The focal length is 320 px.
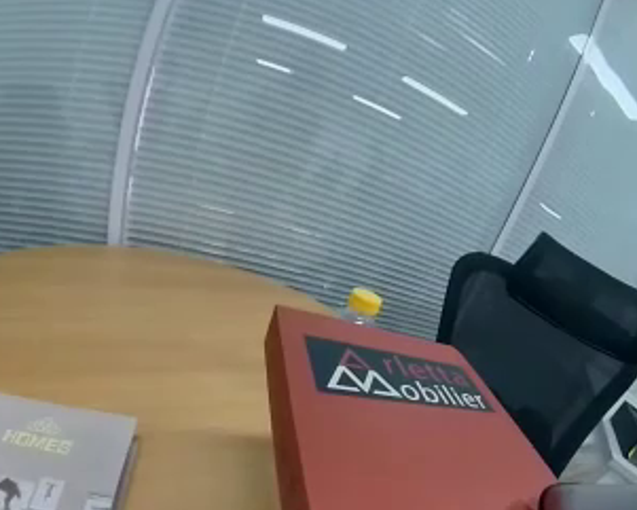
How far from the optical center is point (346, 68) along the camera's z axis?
30.81 inches

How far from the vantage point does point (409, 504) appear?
92 millimetres

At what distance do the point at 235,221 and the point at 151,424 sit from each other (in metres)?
0.610

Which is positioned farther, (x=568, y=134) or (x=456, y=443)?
(x=568, y=134)

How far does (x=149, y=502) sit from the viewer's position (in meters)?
0.204

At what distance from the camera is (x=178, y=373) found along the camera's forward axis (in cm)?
38.4

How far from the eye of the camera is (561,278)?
1.683ft

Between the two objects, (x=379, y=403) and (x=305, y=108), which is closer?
(x=379, y=403)

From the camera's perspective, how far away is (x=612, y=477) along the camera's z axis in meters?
0.438

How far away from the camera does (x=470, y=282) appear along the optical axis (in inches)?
25.53

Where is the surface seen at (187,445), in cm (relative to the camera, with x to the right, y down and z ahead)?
(-14.1, 18.5, 27.8)

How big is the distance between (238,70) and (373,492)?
0.857 metres

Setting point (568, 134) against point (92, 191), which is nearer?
point (92, 191)

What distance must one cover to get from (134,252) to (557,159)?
126.6 centimetres

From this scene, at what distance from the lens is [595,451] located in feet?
1.786

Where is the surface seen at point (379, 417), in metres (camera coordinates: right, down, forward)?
(0.026, 0.070, 0.125)

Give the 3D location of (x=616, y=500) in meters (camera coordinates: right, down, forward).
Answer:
(0.122, 0.089, 0.070)

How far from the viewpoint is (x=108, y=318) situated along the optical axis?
1.505ft

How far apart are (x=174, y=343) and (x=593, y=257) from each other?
4.952ft

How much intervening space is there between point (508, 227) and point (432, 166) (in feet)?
1.131

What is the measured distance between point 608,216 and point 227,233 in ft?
4.606

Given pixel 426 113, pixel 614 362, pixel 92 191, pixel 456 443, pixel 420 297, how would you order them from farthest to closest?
pixel 420 297, pixel 426 113, pixel 92 191, pixel 614 362, pixel 456 443

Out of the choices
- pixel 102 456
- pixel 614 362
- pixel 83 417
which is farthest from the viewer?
pixel 614 362
